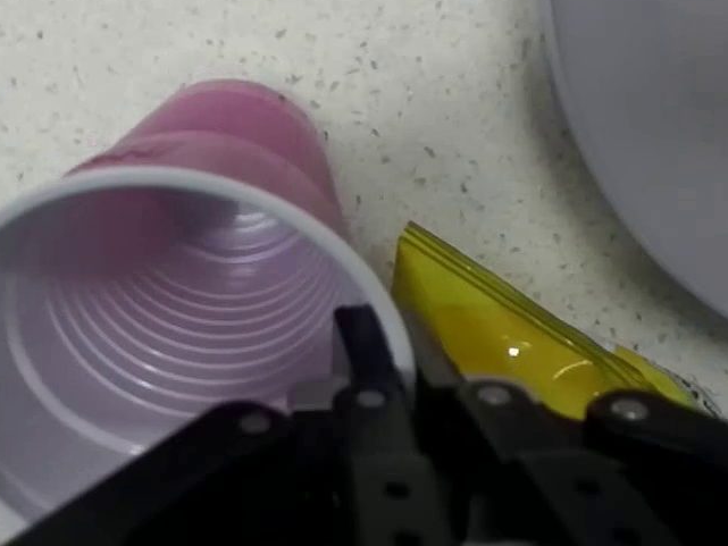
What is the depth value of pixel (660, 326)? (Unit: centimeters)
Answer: Around 27.5 centimetres.
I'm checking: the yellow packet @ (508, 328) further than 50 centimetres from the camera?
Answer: No.
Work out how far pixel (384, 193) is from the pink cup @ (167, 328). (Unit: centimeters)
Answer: Around 8.3 centimetres.
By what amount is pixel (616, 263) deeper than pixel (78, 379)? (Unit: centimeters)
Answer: Around 7.8 centimetres.
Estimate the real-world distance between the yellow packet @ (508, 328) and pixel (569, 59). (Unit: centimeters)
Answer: Around 7.3 centimetres.
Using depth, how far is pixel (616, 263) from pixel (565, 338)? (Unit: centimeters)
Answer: Around 4.7 centimetres.
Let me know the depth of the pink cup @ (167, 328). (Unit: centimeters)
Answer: Around 21.1 centimetres.
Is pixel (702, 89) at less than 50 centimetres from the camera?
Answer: Yes.
